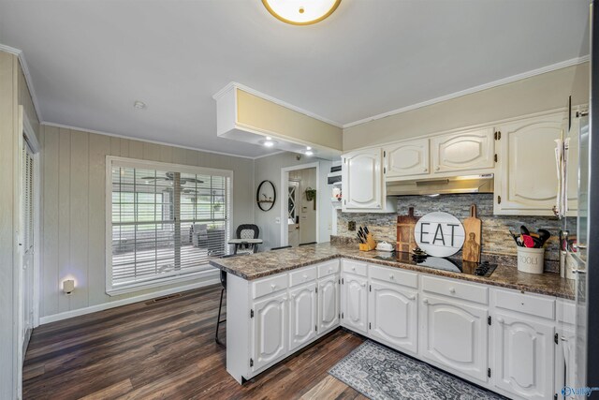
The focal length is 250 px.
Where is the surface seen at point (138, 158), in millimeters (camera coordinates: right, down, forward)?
(-2418, -617, 3793)

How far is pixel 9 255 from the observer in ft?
5.23

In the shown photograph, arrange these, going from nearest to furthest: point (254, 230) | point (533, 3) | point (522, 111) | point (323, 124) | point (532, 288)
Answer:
point (533, 3)
point (532, 288)
point (522, 111)
point (323, 124)
point (254, 230)

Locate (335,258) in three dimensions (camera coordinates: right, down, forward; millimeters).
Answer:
(388, 625, 2729)

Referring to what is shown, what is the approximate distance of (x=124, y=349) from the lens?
100 inches

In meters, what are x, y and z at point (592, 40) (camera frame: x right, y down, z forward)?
(0.86, -0.47, 0.74)

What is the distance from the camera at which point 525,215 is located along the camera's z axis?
209 cm

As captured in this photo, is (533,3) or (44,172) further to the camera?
(44,172)

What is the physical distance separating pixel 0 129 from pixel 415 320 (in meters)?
3.32

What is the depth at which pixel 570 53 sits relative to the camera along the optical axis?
173 cm

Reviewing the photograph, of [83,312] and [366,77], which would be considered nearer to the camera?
[366,77]

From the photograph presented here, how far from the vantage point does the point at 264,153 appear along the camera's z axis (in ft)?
15.8

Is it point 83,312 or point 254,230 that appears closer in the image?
point 83,312

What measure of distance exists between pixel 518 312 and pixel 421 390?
36.2 inches

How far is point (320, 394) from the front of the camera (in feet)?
6.31

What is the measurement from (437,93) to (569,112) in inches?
40.2

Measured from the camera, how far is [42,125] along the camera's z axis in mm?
3072

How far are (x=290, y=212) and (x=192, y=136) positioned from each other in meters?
2.71

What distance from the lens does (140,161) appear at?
150 inches

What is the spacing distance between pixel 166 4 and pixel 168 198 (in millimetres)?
3332

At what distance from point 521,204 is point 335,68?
1798 mm

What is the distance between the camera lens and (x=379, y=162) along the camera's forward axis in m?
2.83

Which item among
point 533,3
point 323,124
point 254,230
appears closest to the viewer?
point 533,3
